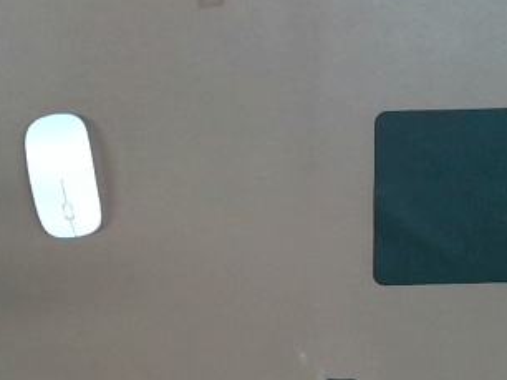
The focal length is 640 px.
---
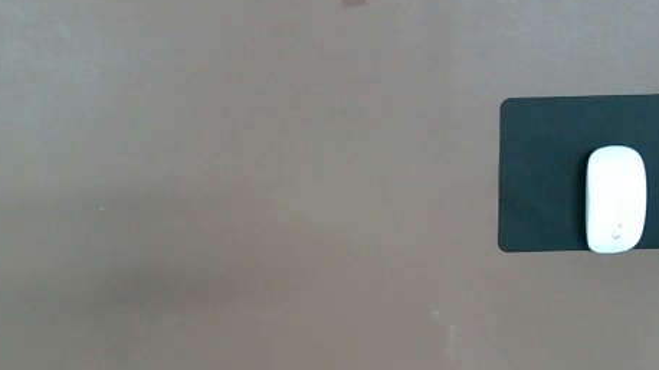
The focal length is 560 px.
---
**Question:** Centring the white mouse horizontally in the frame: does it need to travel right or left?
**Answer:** left

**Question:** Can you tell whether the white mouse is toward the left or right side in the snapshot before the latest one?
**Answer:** left

